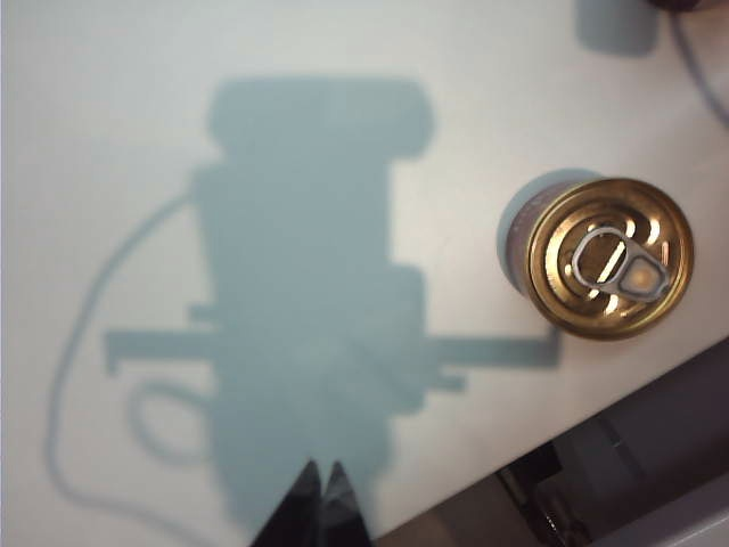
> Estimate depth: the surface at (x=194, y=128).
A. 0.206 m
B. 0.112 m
A. 0.206 m
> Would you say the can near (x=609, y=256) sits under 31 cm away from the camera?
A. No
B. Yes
B. Yes
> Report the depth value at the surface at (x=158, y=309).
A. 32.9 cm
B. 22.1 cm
B. 22.1 cm
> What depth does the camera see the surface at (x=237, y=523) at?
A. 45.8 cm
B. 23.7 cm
B. 23.7 cm
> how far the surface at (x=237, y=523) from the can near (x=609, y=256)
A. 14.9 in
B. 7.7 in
B. 7.7 in
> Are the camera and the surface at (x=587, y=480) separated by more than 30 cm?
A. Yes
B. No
A. Yes
